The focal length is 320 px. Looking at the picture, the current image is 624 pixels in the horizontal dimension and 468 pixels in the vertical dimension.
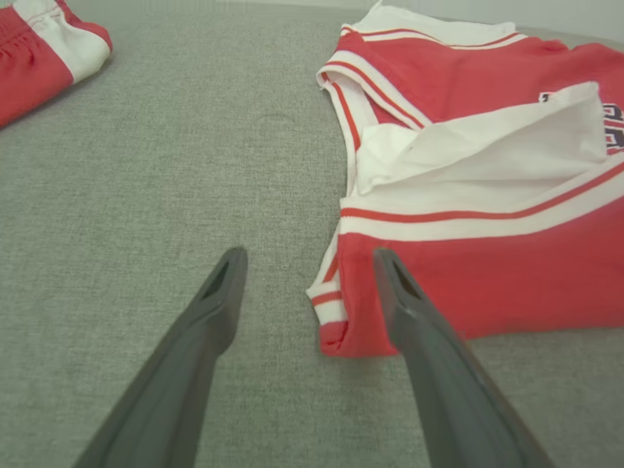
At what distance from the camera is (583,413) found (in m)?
0.114

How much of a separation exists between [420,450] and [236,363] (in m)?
0.071

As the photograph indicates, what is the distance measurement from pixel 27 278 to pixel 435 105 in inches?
9.02

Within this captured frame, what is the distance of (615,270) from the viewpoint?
13.8 cm

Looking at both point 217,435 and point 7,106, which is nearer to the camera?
point 217,435

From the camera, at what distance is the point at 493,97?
20.5 centimetres

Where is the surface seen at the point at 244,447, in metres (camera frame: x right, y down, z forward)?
(-0.023, 0.073, 0.101)

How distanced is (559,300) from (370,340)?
8.3cm

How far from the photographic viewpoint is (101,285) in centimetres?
12.3

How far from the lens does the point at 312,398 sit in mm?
110

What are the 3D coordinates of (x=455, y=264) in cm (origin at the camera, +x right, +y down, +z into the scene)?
(6.1, 1.3, 13.3)

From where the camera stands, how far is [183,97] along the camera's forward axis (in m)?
0.189

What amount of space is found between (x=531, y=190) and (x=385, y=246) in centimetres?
8.5

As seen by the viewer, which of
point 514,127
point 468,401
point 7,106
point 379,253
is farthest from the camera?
point 7,106

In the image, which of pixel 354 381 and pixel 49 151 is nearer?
pixel 354 381

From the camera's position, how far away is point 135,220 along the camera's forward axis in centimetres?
13.9

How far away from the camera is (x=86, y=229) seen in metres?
0.135

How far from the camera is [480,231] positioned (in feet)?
0.456

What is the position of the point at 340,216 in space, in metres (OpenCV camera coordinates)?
(0.012, -0.008, 0.135)

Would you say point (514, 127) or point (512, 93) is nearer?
point (514, 127)

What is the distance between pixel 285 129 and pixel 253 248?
0.078m

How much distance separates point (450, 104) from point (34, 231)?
0.234 meters

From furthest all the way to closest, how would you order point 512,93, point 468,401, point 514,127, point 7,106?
point 512,93 → point 7,106 → point 514,127 → point 468,401
